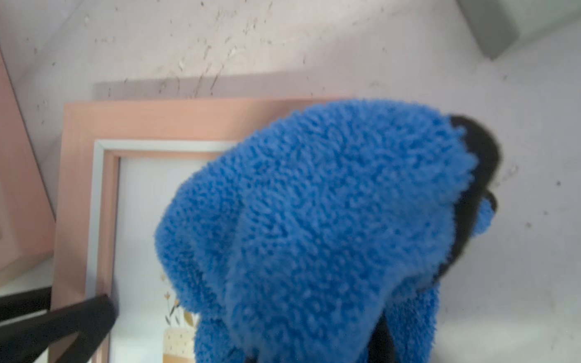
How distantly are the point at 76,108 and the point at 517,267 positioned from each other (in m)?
0.22

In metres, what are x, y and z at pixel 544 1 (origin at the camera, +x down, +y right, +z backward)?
(-0.056, 0.084, -0.087)

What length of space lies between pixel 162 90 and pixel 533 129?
17.0 centimetres

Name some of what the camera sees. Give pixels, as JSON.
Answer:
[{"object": "cloth", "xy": [323, 196]}]

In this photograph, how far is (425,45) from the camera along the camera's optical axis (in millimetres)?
114

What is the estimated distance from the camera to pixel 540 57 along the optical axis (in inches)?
4.06

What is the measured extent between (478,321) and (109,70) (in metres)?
0.21

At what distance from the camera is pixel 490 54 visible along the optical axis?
107mm

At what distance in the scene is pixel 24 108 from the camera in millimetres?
175

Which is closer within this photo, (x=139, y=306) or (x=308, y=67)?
(x=308, y=67)

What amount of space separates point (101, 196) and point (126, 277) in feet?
0.14

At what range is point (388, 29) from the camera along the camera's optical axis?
117mm

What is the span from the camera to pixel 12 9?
0.580ft

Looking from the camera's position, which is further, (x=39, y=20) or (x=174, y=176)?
(x=39, y=20)

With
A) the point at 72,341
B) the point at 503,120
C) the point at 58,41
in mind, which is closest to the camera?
the point at 503,120

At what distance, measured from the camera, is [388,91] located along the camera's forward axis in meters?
0.12

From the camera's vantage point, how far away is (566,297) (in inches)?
4.13

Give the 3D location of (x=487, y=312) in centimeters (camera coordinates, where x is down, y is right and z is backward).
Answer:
(4.8, 7.8, -11.2)
